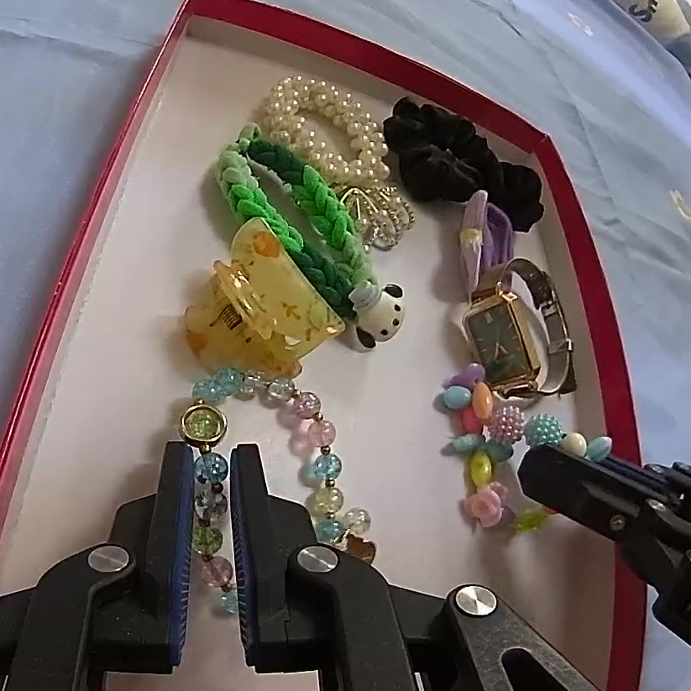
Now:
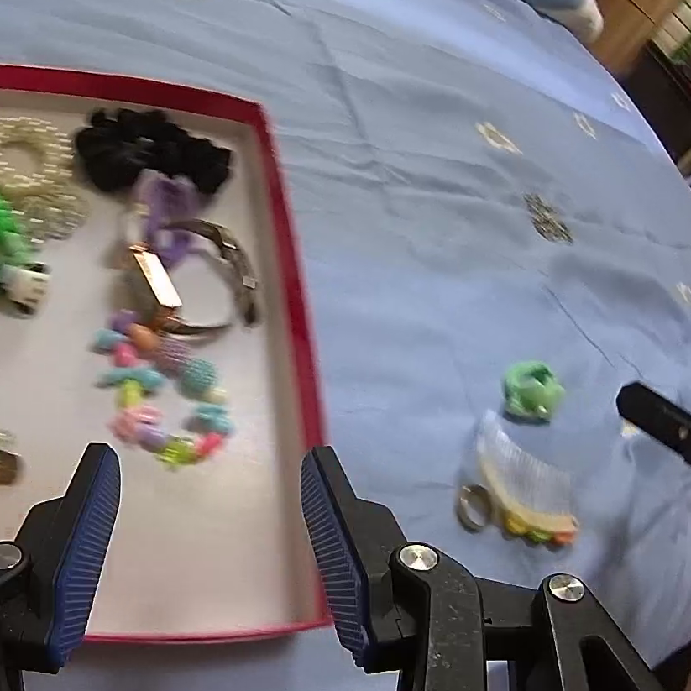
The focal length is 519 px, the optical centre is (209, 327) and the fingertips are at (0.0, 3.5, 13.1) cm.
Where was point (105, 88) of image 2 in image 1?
[396, 72]
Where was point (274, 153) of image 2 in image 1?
[574, 197]
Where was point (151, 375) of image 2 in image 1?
[498, 446]
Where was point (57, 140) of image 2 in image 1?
[364, 122]
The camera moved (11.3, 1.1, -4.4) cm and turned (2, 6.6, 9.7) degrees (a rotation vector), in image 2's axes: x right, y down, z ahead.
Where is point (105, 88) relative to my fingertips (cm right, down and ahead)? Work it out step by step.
In image 1: (396, 72)
Lens distortion: too large to triangulate
Depth by eye ≈ 29.0 cm
Right of the camera ≈ -6.4 cm
Down from the camera ≈ -14.7 cm
Offset = (right, down, depth) − fingertips = (-6.4, -14.7, 29.0) − (0.0, 3.5, 13.1) = (-6.4, -18.2, 15.9) cm
Between the fingers? no
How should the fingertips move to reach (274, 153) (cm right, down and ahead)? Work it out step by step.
In image 1: (574, 197)
Lens distortion: too large to triangulate
Depth by eye ≈ 27.9 cm
Right of the camera ≈ 3.7 cm
Down from the camera ≈ -9.8 cm
Offset = (right, down, depth) − fingertips = (3.7, -9.8, 27.9) − (0.0, 3.5, 13.1) = (3.7, -13.3, 14.8) cm
Between the fingers? no
